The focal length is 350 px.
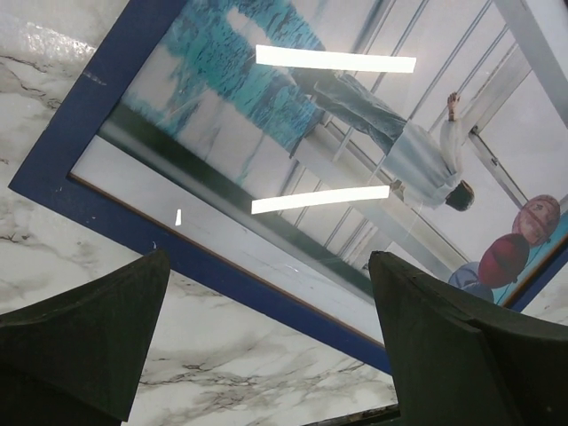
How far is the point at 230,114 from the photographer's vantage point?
214 mm

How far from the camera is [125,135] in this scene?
199 mm

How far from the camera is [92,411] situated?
0.089 m

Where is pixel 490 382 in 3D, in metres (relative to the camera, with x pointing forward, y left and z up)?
(0.066, -0.039, -0.032)

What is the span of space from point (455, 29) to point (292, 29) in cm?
12.2

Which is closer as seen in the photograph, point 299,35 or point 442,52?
point 299,35

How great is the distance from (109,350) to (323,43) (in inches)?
7.90

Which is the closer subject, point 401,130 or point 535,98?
point 401,130

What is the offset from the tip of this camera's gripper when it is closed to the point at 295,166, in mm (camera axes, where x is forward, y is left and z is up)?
(94, -13, 54)

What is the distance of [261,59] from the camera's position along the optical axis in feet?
0.676

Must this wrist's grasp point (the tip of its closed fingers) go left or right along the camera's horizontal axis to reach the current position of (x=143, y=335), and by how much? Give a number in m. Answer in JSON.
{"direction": "left", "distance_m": 0.044}

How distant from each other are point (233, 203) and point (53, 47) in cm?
13.2

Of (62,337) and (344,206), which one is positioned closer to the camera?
(62,337)

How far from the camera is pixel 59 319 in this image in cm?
7.8

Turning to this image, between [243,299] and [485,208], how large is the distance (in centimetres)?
23.4

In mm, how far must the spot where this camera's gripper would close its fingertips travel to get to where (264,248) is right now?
114

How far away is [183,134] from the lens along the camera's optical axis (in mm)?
210

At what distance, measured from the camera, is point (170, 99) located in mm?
200

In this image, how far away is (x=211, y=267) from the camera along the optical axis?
9.73 inches

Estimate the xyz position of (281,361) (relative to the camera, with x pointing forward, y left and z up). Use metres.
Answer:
(0.313, 0.004, -0.130)

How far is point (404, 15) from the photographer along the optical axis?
0.742 ft

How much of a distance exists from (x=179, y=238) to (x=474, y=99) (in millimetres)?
245

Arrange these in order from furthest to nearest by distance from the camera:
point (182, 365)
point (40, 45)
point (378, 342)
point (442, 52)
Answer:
point (378, 342) → point (182, 365) → point (442, 52) → point (40, 45)

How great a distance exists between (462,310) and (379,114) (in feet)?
0.632

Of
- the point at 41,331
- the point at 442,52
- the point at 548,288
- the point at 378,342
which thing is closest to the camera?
the point at 41,331

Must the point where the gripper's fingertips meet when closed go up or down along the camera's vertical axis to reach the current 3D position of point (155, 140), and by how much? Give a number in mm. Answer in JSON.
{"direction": "up", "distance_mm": 64}

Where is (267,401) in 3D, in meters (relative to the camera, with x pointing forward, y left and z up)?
(0.327, 0.018, -0.175)
